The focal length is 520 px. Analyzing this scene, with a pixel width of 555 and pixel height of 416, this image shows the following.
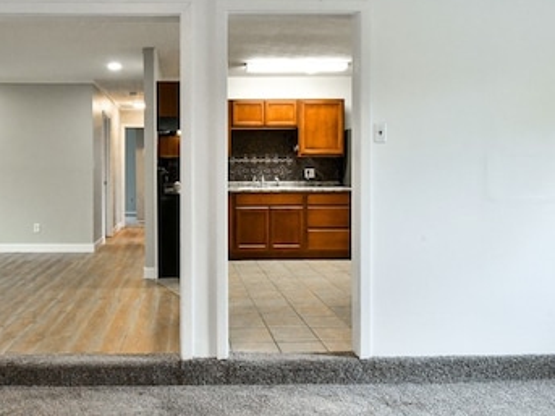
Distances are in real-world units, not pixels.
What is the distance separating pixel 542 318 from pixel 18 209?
638cm

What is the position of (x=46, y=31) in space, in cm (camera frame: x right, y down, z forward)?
(-209, -160, 433)

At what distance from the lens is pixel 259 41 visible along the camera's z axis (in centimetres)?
530

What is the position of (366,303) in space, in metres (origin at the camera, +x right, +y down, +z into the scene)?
(0.49, 0.55, 3.16)

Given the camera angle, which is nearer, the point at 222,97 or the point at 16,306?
the point at 222,97

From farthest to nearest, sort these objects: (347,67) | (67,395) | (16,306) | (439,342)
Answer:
(347,67)
(16,306)
(439,342)
(67,395)

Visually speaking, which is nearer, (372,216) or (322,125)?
(372,216)

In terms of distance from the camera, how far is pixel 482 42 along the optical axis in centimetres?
320

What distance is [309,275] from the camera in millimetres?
5897

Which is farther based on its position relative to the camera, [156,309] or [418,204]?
[156,309]

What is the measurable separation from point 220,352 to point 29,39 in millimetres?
3557

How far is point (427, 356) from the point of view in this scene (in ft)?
10.6

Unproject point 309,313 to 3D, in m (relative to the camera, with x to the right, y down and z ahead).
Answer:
(0.23, 0.83, 4.28)

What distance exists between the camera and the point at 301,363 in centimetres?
309

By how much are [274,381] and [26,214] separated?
212 inches

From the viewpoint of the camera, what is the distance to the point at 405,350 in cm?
322

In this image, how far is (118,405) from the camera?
2658mm

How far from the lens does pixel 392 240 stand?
3182 mm

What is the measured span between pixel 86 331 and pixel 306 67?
14.7ft

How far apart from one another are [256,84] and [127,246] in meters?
3.14

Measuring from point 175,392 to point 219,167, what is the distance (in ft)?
4.19

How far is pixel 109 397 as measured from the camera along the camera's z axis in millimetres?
2743

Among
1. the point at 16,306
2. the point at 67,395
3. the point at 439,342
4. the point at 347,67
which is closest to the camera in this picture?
the point at 67,395
